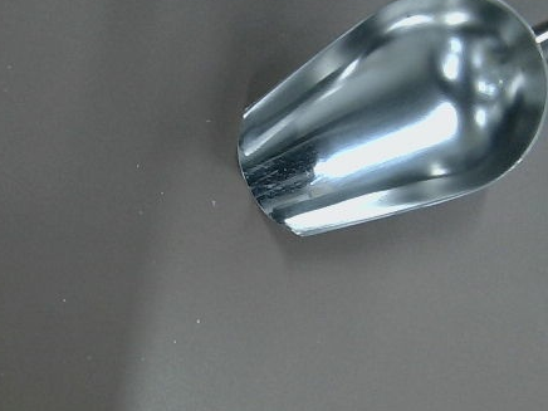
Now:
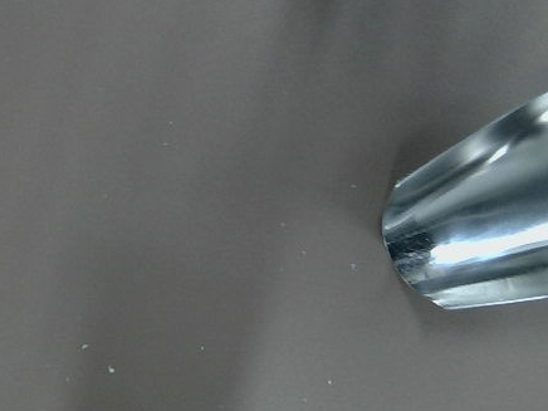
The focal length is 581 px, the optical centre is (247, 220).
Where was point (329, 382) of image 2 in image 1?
[200, 322]
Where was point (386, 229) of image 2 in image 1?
[244, 156]
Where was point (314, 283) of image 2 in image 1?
[176, 223]
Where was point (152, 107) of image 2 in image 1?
out of view
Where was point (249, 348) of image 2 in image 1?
[114, 296]
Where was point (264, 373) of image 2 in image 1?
[132, 320]
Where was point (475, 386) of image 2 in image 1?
[344, 310]
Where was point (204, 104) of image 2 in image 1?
[41, 43]
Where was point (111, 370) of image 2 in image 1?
out of view
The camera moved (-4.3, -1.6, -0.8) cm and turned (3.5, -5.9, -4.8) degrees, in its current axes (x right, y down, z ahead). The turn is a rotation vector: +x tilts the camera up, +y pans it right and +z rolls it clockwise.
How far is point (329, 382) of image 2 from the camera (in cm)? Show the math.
Match in image 1: (200, 322)
Lens distortion: small
Corrected for the turn = (200, 322) rotated by (-3.5, 5.9, 4.8) degrees = (250, 357)
Shift in x = 250 - 329 = -79 px
Pixels from centre = 250 - 247 = 3 px
Depth = (focal length * move right - pixels from centre * move ahead) / shift = (581 * (-4.3) - 3 * (-0.8)) / (-79) = (-2498.3 - (-2.4)) / (-79) = -2495.9 / (-79) = 31.6 cm
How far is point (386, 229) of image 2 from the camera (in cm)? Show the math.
Match in image 1: (244, 156)
Lens distortion: small
Corrected for the turn = (244, 156) rotated by (-3.5, 5.9, 4.8) degrees = (308, 194)
Shift in x = 308 - 386 = -78 px
Pixels from centre = 308 - 247 = 61 px
Depth = (focal length * move right - pixels from centre * move ahead) / shift = (581 * (-4.3) - 61 * (-0.8)) / (-78) = (-2498.3 - (-48.8)) / (-78) = -2449.5 / (-78) = 31.4 cm
